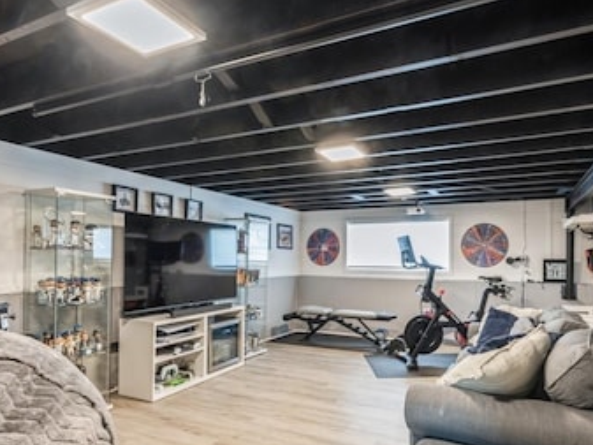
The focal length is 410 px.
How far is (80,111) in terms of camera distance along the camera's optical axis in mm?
3255

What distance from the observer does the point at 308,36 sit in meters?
1.86

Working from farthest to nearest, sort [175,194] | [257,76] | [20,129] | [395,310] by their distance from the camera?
[395,310], [175,194], [20,129], [257,76]

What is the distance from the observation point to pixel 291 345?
244 inches

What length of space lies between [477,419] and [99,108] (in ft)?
10.3

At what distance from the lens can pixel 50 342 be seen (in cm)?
344

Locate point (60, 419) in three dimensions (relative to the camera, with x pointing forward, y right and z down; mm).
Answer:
(1422, -834, 711)

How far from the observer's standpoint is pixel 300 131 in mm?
3486

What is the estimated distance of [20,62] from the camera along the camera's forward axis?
8.86ft

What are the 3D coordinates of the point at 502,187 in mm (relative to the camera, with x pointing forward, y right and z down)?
(5108, 2580, -393)

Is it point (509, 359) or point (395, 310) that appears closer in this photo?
point (509, 359)

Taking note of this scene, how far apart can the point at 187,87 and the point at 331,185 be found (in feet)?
8.87

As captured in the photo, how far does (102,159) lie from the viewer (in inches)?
167

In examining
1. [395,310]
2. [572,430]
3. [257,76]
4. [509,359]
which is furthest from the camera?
[395,310]

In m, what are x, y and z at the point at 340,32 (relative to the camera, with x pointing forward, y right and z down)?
(1.79, 0.19, -0.75)

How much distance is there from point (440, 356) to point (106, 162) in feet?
15.7

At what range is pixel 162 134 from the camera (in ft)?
11.6

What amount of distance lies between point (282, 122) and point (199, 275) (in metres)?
2.44

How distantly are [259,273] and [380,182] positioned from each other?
2.52 meters

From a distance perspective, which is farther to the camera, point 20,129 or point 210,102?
point 20,129

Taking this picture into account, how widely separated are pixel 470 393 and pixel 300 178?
342cm

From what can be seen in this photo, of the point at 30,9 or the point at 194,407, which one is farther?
the point at 194,407

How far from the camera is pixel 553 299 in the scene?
568cm
